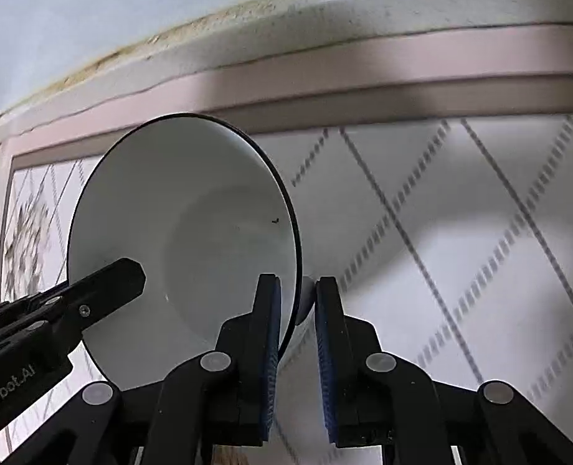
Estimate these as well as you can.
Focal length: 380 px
Query: i need the depth for the spot at pixel column 147, row 216
Result: About 16.9 cm
Query: What's the range from the camera to the spot at pixel column 420, row 196?
Result: About 18.0 cm
Query: What distance separates the spot at pixel column 344, row 7 from the camera?
Result: About 17.1 cm
Query: Estimate, in the real 3D scene, the distance from the spot at pixel column 420, row 196 to the spot at pixel column 158, row 63.
Result: About 19.9 cm
Query: So how far is the spot at pixel column 147, row 216 from the spot at pixel column 477, row 121?
Result: About 16.4 cm
